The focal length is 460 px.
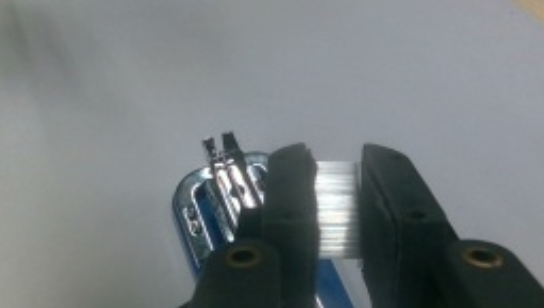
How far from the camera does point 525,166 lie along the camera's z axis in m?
0.237

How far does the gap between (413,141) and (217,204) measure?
11.5cm

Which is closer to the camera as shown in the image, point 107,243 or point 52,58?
point 107,243

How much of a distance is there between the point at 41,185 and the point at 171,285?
91 millimetres

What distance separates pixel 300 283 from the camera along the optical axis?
0.076 metres

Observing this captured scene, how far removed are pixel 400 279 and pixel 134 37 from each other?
0.278m

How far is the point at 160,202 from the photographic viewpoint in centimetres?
23.1

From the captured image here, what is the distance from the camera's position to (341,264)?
20.9 cm

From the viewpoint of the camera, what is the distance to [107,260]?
0.699 feet

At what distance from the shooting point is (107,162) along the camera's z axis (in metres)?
0.247

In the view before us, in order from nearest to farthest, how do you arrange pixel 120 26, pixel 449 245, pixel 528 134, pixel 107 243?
1. pixel 449 245
2. pixel 107 243
3. pixel 528 134
4. pixel 120 26

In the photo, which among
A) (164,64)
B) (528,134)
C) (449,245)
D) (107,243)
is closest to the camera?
(449,245)

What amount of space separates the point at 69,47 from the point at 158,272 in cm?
17.6

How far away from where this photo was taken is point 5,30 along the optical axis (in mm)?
318

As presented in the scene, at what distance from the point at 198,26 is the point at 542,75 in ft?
0.734

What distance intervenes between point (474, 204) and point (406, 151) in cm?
4.4

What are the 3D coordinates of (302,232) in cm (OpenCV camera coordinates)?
(0.5, 1.3, 7.5)

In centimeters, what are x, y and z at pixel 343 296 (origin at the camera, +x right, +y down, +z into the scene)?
(2.9, 5.8, 18.7)

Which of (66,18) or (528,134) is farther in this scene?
(66,18)

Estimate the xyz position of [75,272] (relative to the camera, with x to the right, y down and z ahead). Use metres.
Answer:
(-0.088, 0.053, 0.210)

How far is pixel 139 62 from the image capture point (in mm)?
294

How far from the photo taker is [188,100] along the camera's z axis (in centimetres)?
27.3

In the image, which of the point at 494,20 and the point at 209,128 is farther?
the point at 494,20
